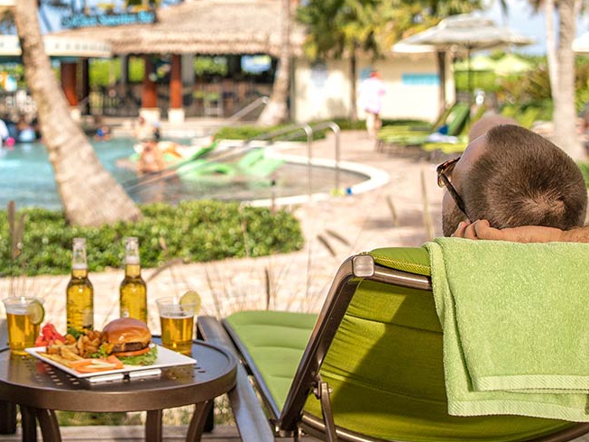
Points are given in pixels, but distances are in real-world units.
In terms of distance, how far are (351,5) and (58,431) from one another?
2184 cm

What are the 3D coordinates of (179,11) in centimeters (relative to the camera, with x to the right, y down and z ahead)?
(-300, -546, 2663)

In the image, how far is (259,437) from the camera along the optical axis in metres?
2.06

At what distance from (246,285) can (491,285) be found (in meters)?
4.41

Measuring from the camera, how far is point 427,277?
1708 millimetres

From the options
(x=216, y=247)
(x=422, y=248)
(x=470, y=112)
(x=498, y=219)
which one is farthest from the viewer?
(x=470, y=112)

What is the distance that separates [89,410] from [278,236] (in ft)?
18.8

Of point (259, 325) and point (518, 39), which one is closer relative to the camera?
point (259, 325)

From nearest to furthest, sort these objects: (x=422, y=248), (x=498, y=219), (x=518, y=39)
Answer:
(x=422, y=248) → (x=498, y=219) → (x=518, y=39)

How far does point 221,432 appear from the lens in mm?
3114

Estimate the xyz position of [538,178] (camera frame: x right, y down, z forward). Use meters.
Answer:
(0.47, -0.09, 2.14)

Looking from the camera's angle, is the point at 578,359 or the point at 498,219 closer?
the point at 578,359

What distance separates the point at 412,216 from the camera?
367 inches

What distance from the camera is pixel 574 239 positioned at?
6.63ft

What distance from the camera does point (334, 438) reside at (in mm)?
1970

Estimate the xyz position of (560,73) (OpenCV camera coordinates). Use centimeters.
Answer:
(271, -155, 1135)

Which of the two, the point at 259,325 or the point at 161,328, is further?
the point at 259,325

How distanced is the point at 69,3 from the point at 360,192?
2705cm

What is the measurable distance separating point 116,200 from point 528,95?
1794 centimetres

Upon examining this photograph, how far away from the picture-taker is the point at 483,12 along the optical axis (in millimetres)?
26804

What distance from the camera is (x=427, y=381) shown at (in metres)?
1.99

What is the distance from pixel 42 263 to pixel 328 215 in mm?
2999

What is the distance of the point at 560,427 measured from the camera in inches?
86.7
